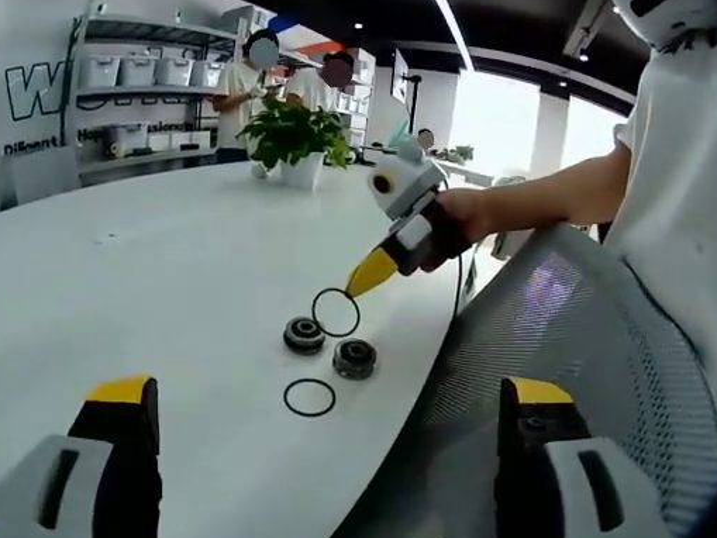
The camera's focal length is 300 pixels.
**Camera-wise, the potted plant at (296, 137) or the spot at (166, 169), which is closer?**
The potted plant at (296, 137).

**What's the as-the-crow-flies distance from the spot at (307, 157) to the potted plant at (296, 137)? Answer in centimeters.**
About 8.2 centimeters.

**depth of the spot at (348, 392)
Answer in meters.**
About 0.258 meters.

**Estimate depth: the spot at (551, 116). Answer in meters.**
About 4.228 meters.

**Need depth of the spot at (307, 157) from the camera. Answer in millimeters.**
About 917 millimeters.

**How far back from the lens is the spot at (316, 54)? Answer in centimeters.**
About 336.6 centimeters.

